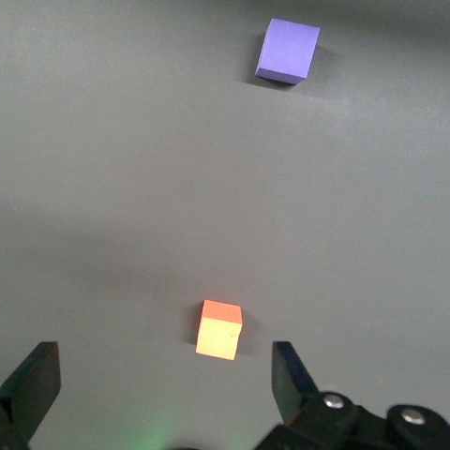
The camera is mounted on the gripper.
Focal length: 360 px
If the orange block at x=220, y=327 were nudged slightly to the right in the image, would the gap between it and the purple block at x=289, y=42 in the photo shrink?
yes
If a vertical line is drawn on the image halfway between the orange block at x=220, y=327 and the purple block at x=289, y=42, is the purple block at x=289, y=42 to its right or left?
right
